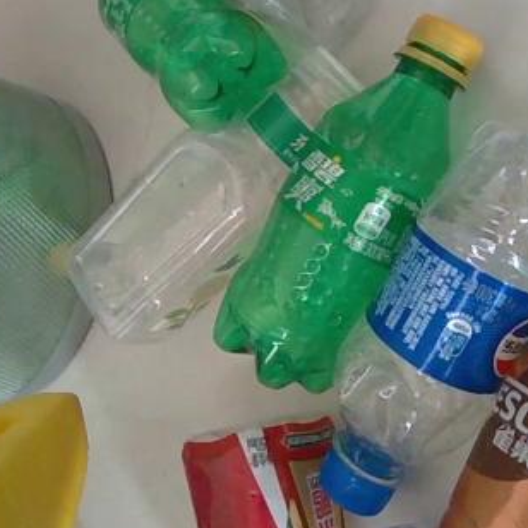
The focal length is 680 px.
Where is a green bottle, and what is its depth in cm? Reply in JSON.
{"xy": [372, 162], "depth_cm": 25.4}
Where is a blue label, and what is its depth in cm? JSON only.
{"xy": [450, 318], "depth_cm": 22.7}
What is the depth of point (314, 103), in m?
0.29
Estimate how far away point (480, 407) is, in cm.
23.7
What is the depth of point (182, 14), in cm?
33.5
